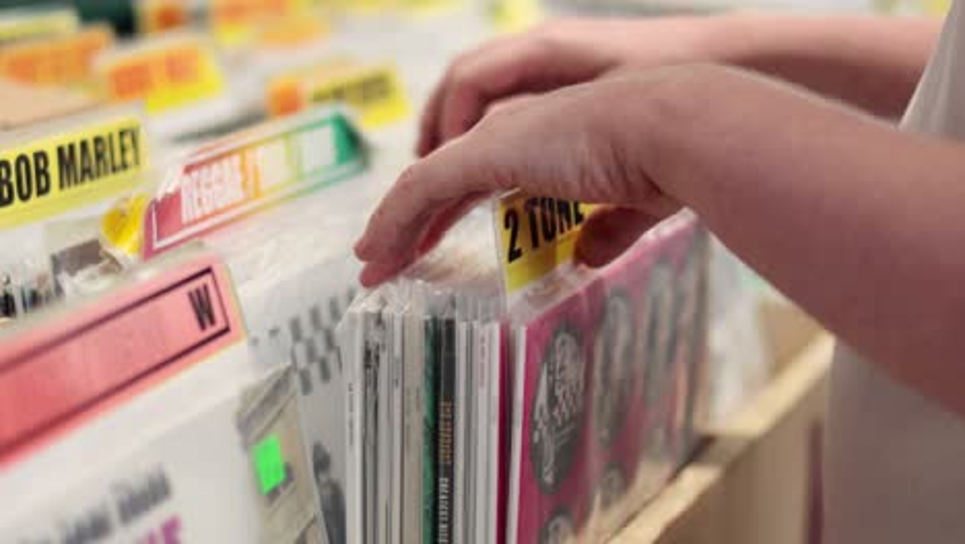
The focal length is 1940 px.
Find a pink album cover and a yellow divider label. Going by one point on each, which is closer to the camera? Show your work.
Pink album cover: at (644, 369), depth ≈ 93.6 cm
Yellow divider label: at (343, 89), depth ≈ 117.0 cm
Compare the depths: 93.6 < 117.0
Answer: pink album cover
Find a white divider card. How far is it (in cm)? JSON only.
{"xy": [252, 176], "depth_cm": 92.1}
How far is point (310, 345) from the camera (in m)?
0.858
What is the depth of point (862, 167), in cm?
71.1
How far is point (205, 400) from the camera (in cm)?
76.2
